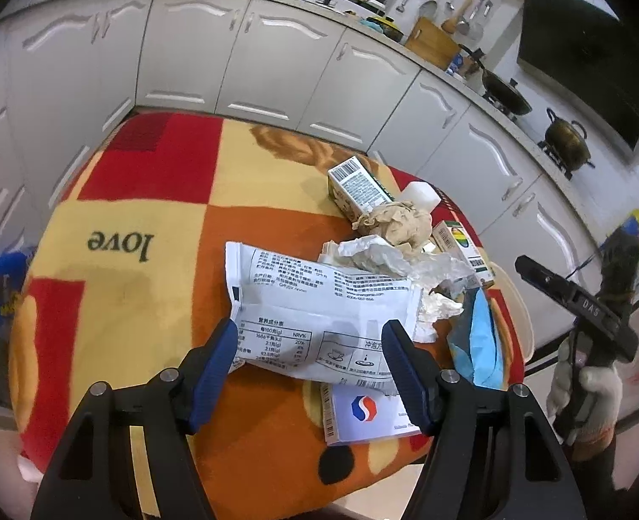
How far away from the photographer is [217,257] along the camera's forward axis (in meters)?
0.190

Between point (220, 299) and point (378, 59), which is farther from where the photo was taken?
point (378, 59)

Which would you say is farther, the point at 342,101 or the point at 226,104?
the point at 342,101

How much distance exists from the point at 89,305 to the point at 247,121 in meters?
1.380

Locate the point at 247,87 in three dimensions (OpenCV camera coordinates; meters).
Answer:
(-0.352, -0.866, 1.067)

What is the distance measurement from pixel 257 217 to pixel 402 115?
1355 mm

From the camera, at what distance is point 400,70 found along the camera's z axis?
1078 millimetres

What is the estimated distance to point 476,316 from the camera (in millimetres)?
208

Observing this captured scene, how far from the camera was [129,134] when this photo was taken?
8.66 inches

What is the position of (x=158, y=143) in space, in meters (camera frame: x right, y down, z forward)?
(-0.178, -0.131, 0.231)

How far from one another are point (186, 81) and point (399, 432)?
1465 millimetres

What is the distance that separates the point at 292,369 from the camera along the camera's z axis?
139 mm

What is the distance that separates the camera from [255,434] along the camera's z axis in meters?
0.129

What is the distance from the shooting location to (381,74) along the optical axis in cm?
110.0

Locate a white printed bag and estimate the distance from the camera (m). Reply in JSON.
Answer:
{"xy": [312, 297], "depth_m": 0.149}

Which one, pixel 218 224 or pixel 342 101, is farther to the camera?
pixel 342 101

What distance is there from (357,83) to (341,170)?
1.237m

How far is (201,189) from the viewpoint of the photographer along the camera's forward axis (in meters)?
0.221

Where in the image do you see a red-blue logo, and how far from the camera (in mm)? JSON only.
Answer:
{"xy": [367, 408], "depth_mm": 146}
